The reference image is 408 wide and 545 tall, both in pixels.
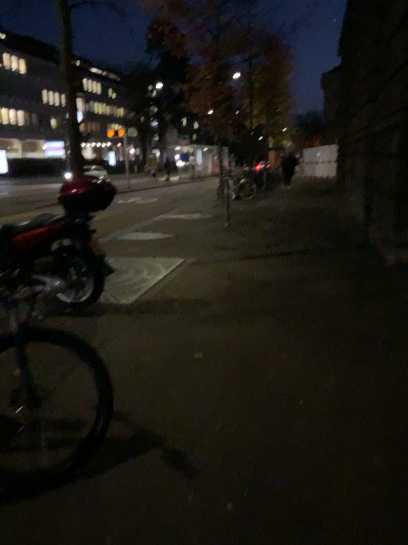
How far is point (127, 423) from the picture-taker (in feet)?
7.74

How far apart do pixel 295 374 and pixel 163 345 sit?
1.03 m

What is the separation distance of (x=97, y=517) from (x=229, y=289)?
10.3ft

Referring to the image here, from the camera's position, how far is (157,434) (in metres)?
2.27

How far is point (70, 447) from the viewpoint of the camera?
6.74 feet

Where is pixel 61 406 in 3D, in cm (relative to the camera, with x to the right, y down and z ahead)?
(-79, 78, 254)

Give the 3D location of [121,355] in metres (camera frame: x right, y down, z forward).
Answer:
(-0.58, 0.63, 3.23)

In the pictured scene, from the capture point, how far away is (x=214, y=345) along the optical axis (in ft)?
11.0

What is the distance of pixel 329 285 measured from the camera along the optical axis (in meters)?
4.75

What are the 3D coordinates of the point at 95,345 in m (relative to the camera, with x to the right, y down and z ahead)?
(-0.82, 0.59, 3.46)

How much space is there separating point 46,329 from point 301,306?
249 centimetres

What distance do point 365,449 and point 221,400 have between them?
0.81 meters

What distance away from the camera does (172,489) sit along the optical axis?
1.88 metres

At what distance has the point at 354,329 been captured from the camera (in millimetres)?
3521

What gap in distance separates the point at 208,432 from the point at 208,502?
1.57 feet

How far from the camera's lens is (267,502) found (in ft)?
5.94

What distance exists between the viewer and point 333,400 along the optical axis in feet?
8.28

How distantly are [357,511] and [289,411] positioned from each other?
2.34ft
